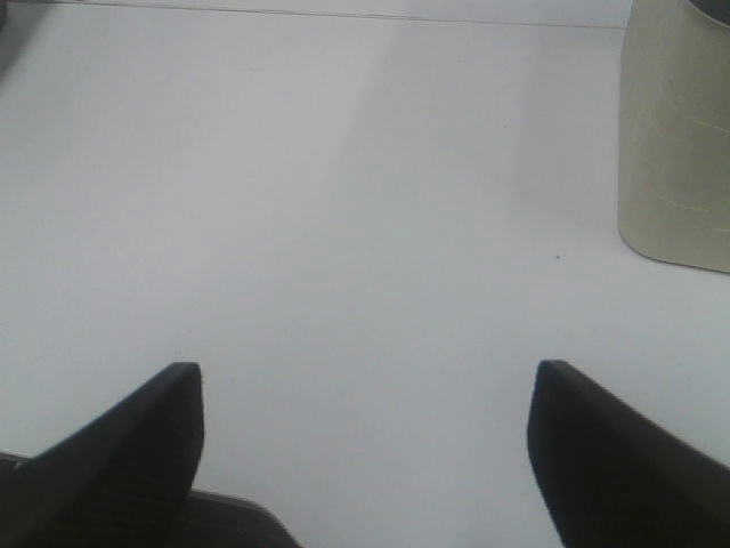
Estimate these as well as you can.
Q1. what is distance of the spot at (673,150) to the camera
A1. 37.2 cm

Q2. Could you estimate how far the point at (70,295) is from the camera?
A2. 44.9 cm

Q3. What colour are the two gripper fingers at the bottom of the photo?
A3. The gripper fingers are black.

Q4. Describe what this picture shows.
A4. A mostly empty pale tabletop is seen from above, with two dark gripper fingers at the bottom and part of a beige object at the upper right.

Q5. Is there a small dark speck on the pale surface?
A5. Yes, there is.

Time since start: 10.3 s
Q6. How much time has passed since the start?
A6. 10.3 seconds have passed since the start.

Q7. Tell me the distance from the viewpoint to the point at (388,88).
A7. 60.8 cm

